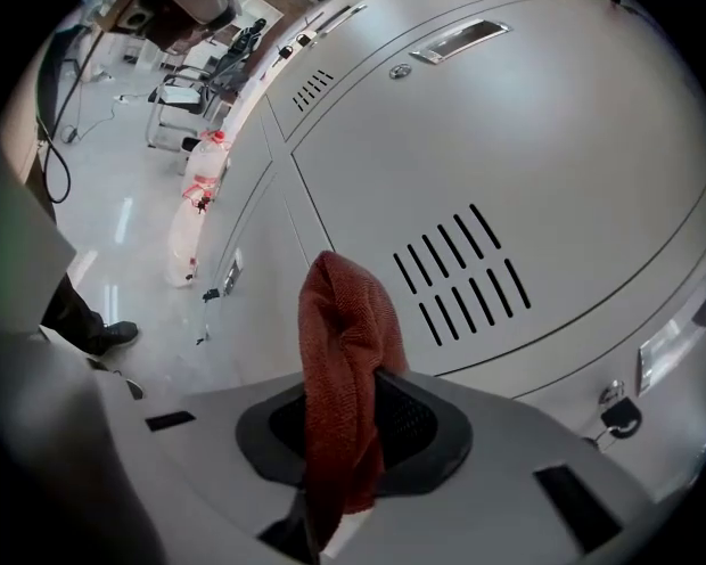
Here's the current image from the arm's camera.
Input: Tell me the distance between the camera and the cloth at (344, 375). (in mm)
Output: Looks like 83 millimetres.
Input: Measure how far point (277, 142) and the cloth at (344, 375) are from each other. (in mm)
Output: Around 287 millimetres, point to point.
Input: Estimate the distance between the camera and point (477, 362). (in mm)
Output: 83 millimetres, roughly.
